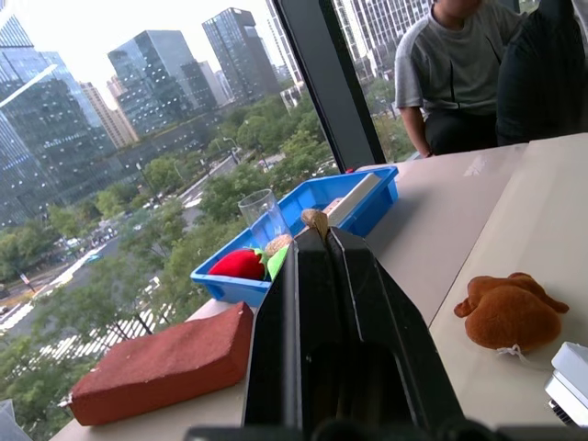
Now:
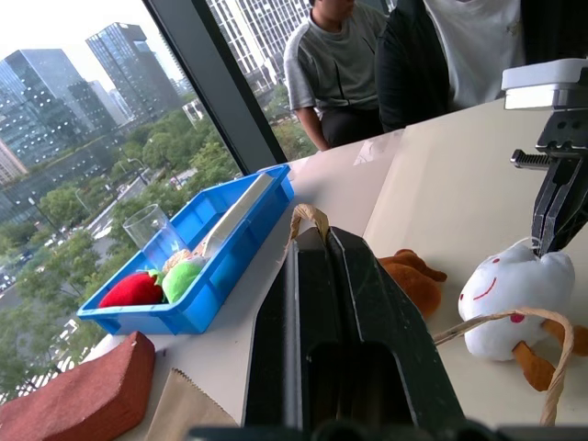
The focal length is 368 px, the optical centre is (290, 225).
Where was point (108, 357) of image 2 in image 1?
[217, 319]
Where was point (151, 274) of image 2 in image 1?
[256, 252]
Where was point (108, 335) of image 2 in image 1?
[212, 300]
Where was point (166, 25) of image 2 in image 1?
[287, 15]
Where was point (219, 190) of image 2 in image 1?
[322, 182]
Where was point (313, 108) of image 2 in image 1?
[419, 109]
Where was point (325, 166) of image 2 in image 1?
[432, 173]
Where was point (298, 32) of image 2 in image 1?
[415, 28]
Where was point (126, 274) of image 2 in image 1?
[233, 248]
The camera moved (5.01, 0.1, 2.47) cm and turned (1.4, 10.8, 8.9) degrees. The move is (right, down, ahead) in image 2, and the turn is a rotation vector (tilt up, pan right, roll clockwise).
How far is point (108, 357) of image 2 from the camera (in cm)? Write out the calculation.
Same point in image 1: (217, 319)
Lens distortion: small
Without the rotation = (217, 319) rotated by (-1.4, -10.8, -8.9) degrees = (158, 350)
Disparity in x = 158 − 108 = 50 px
Pixels from centre = 158 − 290 = -132 px
Depth = (focal length × move right − pixels from centre × move ahead) ÷ disparity = (368 × 5.01 − (-132) × 2.47) ÷ 50 = (1843.68 − (-326.04)) ÷ 50 = 2169.72 ÷ 50 = 43.4 cm
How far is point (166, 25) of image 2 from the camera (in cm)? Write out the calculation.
Same point in image 1: (287, 15)
Lens distortion: small
Without the rotation = (287, 15) rotated by (-1.4, -10.8, -8.9) degrees = (185, 30)
Disparity in x = 185 − 166 = 19 px
Pixels from centre = 185 − 290 = -105 px
Depth = (focal length × move right − pixels from centre × move ahead) ÷ disparity = (368 × 5.01 − (-105) × 2.47) ÷ 19 = (1843.68 − (-259.35)) ÷ 19 = 2103.03 ÷ 19 = 110.7 cm
